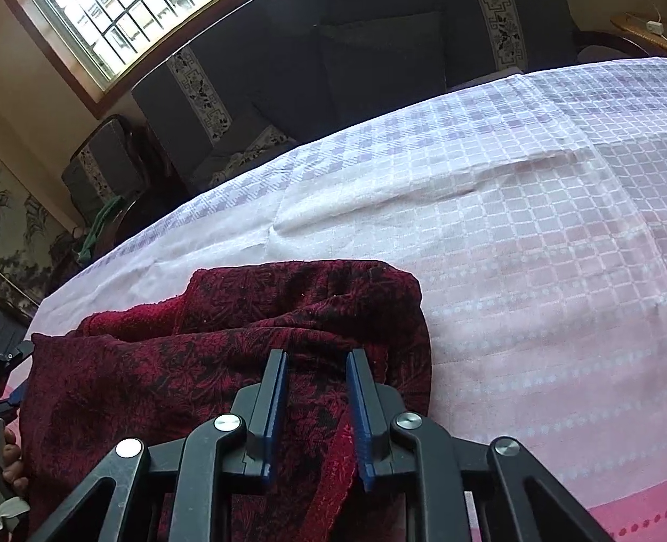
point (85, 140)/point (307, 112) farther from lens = point (85, 140)
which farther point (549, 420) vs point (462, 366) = point (462, 366)
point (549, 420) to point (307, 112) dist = 106.3cm
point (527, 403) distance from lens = 11.9cm
